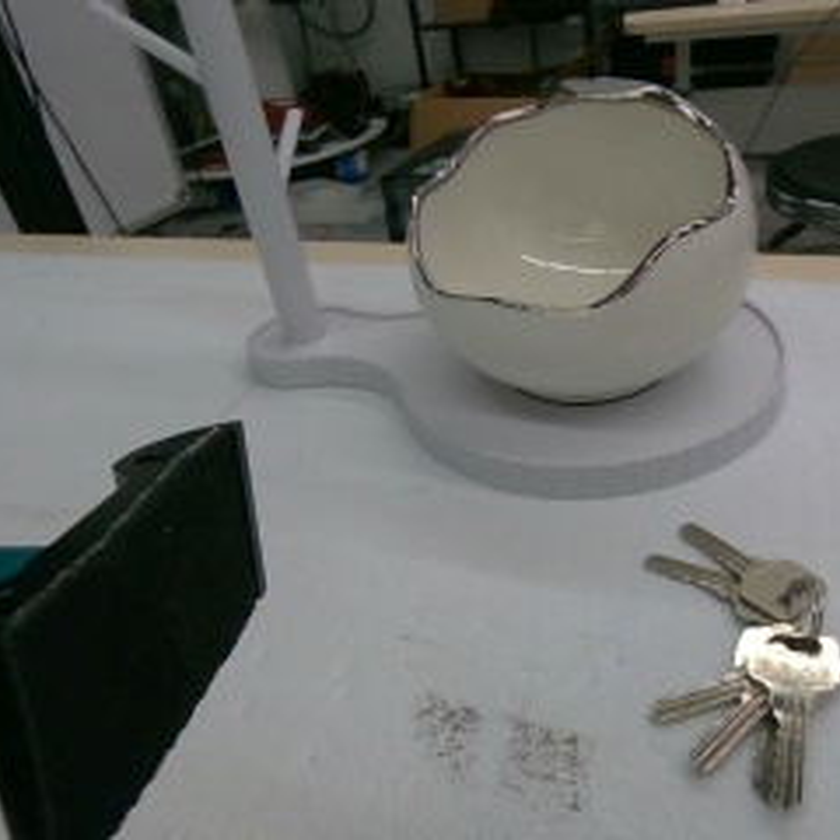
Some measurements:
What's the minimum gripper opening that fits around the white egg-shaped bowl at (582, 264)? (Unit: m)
Around 0.124m across.
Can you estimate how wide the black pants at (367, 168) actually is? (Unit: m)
I can't tell, because I don't see any black pants.
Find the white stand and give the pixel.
(589, 435)
